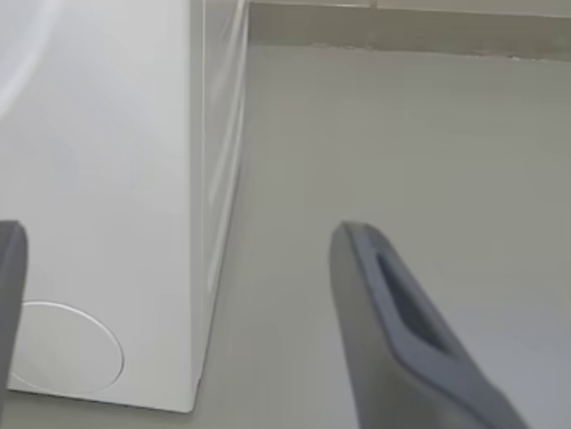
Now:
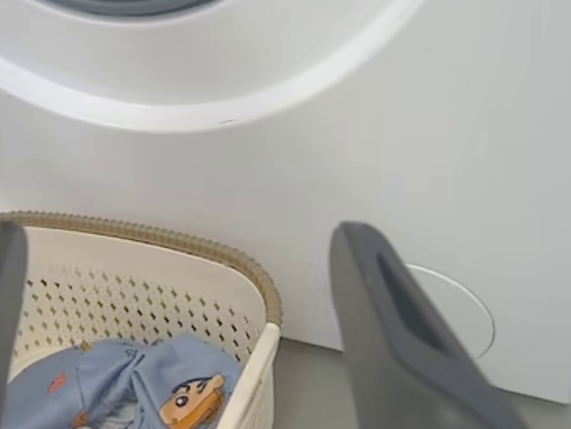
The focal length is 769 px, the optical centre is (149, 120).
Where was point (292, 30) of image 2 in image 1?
out of view
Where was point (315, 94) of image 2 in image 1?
out of view
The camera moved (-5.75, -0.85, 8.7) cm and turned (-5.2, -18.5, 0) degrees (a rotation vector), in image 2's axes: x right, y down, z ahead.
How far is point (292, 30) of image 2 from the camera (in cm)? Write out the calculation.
Match in image 1: out of view, so can't triangulate
Depth by eye ≈ 43.3 cm
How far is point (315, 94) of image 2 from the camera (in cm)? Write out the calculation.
Match in image 1: out of view, so can't triangulate
Depth by eye ≈ 43.3 cm
